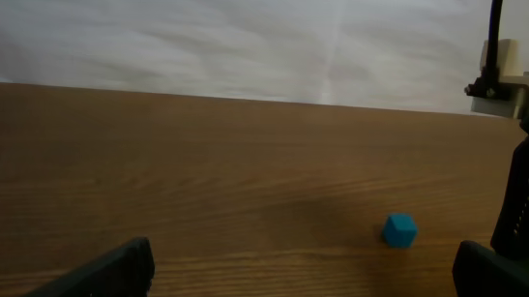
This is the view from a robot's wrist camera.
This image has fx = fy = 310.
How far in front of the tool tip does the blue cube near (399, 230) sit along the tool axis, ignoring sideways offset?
20.1cm
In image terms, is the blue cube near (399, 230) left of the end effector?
no
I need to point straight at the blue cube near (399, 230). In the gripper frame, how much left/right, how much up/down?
right: 9.8cm, then down: 16.4cm
